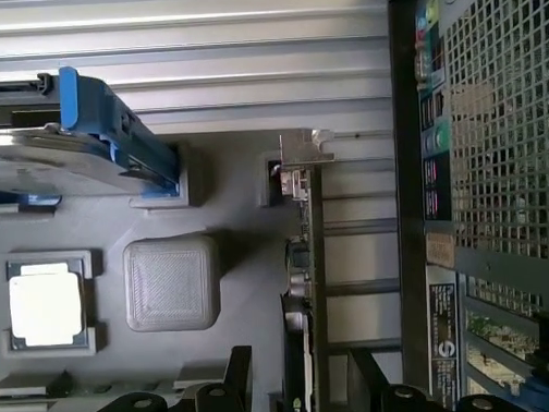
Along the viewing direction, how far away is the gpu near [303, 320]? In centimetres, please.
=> approx. 19.7 cm
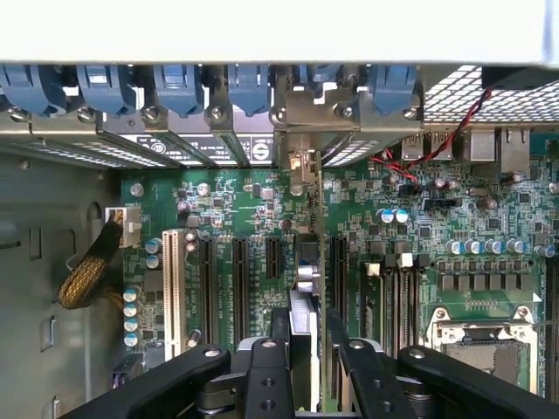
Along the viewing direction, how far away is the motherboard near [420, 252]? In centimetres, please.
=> approx. 22.2 cm
